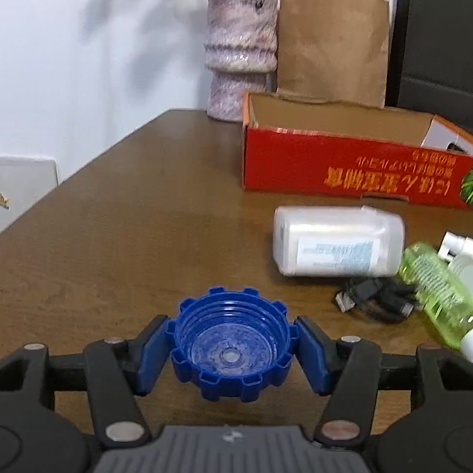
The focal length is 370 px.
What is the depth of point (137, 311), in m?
0.230
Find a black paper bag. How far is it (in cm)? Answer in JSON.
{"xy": [459, 47], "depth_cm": 49.4}
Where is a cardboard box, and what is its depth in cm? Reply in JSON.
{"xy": [300, 145], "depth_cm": 36.0}
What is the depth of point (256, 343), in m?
0.147
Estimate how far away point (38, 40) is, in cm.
72.9
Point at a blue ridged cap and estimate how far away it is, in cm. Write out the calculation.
Location: (231, 343)
Opposite edges: (168, 342), (295, 346)
Apparent size = √((295 − 168)² + (346 − 342)²) = 127 px
Actual size ≈ 4.9 cm
Distance = focal length × actual size / apparent size = 370 × 4.9 / 127 = 14.3 cm
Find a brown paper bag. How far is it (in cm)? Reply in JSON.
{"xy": [333, 36], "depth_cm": 58.0}
